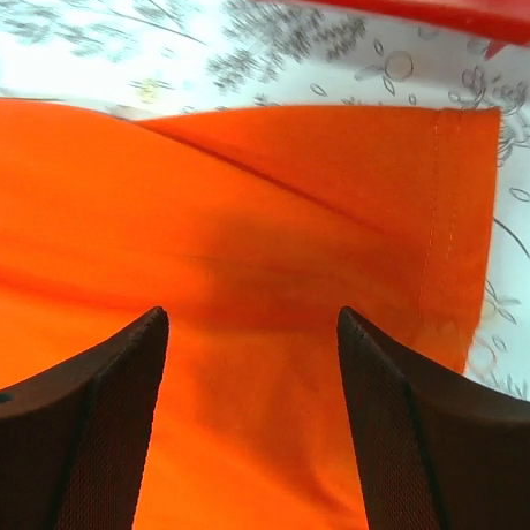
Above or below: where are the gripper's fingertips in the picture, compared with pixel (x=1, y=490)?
Above

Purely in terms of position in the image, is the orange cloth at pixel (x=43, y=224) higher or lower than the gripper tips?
Higher

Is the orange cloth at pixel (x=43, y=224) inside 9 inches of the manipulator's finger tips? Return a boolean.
True

